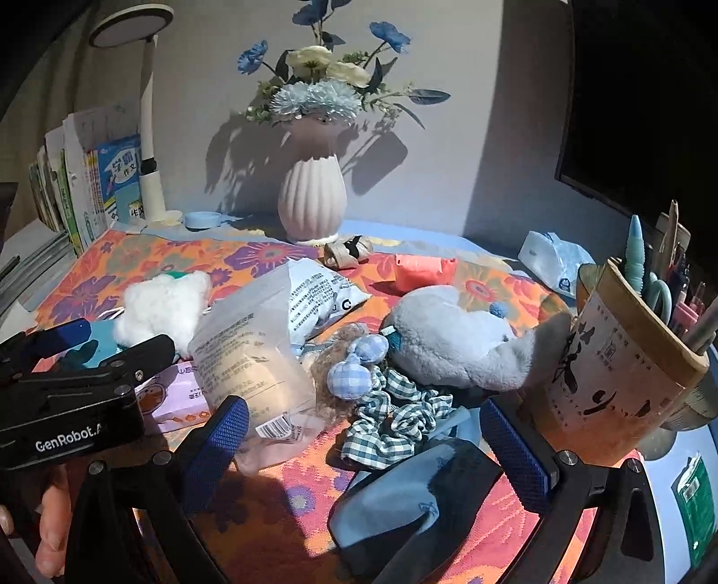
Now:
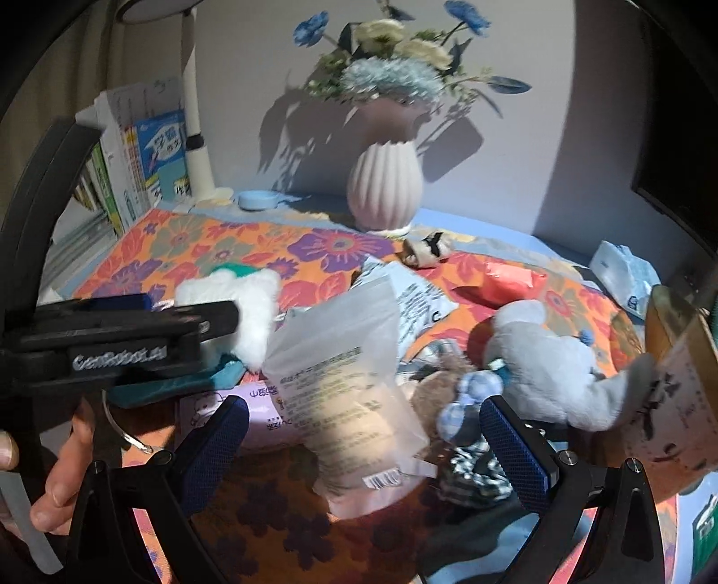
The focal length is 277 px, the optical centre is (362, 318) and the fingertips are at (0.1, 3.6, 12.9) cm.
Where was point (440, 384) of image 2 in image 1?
[334, 350]
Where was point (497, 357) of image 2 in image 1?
[389, 325]
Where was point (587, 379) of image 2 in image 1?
[495, 343]
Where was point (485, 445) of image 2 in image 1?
[385, 407]
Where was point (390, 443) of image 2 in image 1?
[274, 392]
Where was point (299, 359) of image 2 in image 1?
[211, 332]
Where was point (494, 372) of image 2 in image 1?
[383, 335]
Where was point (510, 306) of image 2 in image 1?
[419, 290]
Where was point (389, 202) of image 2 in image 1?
[314, 213]
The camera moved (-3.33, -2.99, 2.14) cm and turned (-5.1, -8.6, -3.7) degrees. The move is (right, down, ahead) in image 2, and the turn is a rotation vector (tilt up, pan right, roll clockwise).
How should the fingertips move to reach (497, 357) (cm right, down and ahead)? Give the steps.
Same point in image 1: (389, 325)
Lens distortion: too large to triangulate
Depth by eye ≈ 13.8 cm
Right of the camera ≈ 7.4 cm
Down from the camera ≈ 2.1 cm
From the fingertips = (right, down, depth) - fingertips = (7.4, 2.1, 13.8) - (0.1, 3.6, 12.9) = (7.3, -1.5, 0.9) cm
Between the fingers? no
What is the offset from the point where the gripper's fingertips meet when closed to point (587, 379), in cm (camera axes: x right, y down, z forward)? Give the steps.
Same point in image 1: (495, 343)
Lens distortion: too large to triangulate
Depth by eye ≈ 11.9 cm
Right of the camera ≈ 13.1 cm
Down from the camera ≈ 3.5 cm
From the fingertips = (right, down, depth) - fingertips = (13.1, 3.5, 11.9) - (0.1, 3.6, 12.9) = (13.0, -0.1, -1.0) cm
Between the fingers? no
